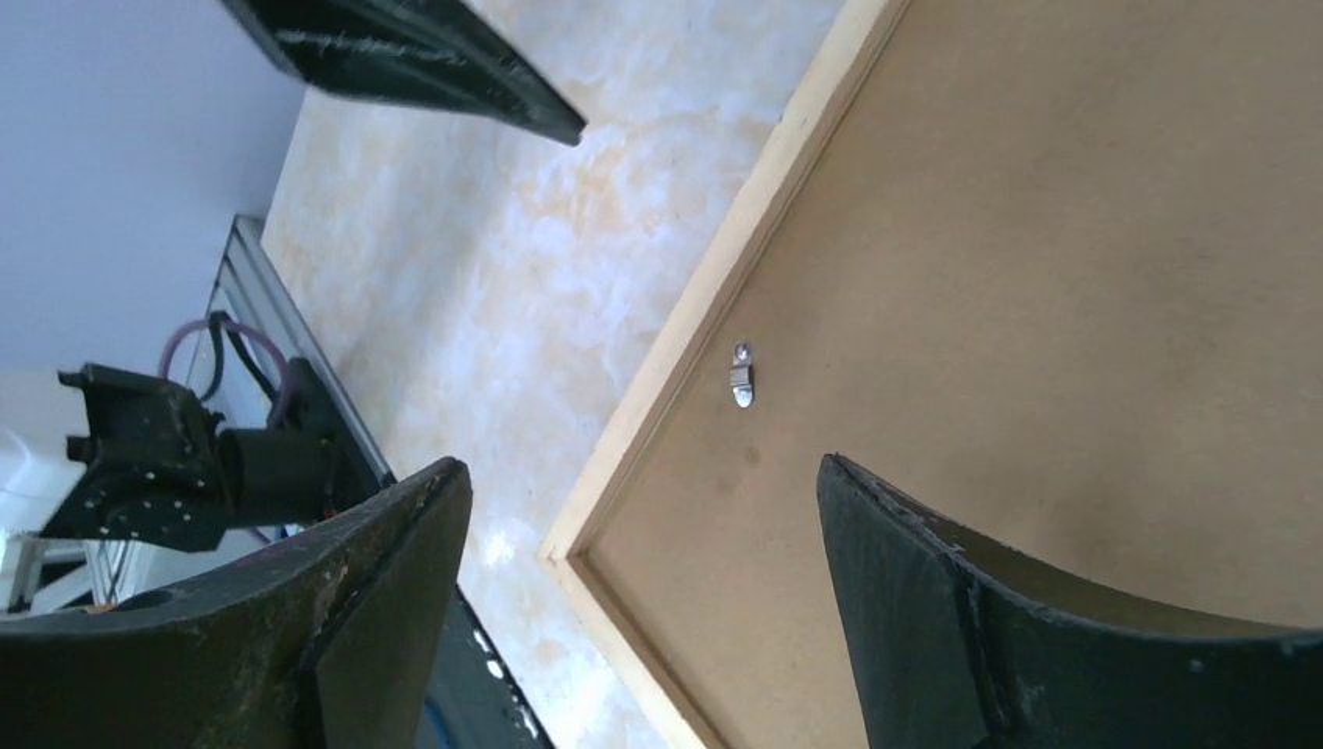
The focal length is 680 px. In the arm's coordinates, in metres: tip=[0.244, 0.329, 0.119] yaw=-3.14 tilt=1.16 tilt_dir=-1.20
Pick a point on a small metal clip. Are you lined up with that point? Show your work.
Small metal clip: at (741, 359)
Going straight down, the gripper lands at: (835, 477)
Offset right in the image ≈ -0.030 m
Offset up in the image ≈ 0.041 m
Image right, in the arm's axes = (cos(yaw), sin(yaw)) = (cos(-3.14), sin(-3.14)) = (-1.000, -0.002)
Image up, in the arm's axes = (-sin(yaw), cos(yaw)) = (0.002, -1.000)
Move = offset right × image right + offset up × image up = -0.030 × (-1.000, -0.002) + 0.041 × (0.002, -1.000) = (0.030, -0.041) m
Target = tip + move = (0.244, 0.329) + (0.030, -0.041) = (0.274, 0.288) m
Distance to move = √(0.030² + (-0.041)²) = 0.051 m
Lined up (within 0.02 m)? 0.051 ≥ 0.02, so no
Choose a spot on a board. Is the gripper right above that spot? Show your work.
Board: at (1008, 272)
Going straight down, the gripper lands at: (835, 477)
Offset right in the image ≈ 0.059 m
Offset up in the image ≈ 0.056 m
Image right, in the arm's axes = (cos(yaw), sin(yaw)) = (cos(-3.14), sin(-3.14)) = (-1.000, -0.002)
Image up, in the arm's axes = (-sin(yaw), cos(yaw)) = (0.002, -1.000)
Move = offset right × image right + offset up × image up = 0.059 × (-1.000, -0.002) + 0.056 × (0.002, -1.000) = (-0.059, -0.056) m
Target = tip + move = (0.244, 0.329) + (-0.059, -0.056) = (0.185, 0.273) m
Distance to move = √((-0.059)² + (-0.056)²) = 0.081 m
Lined up (within 0.02 m)? 0.081 ≥ 0.02, so no
